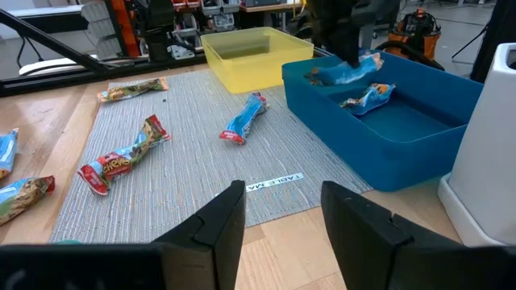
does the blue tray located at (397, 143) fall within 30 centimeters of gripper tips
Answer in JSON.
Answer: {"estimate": true}
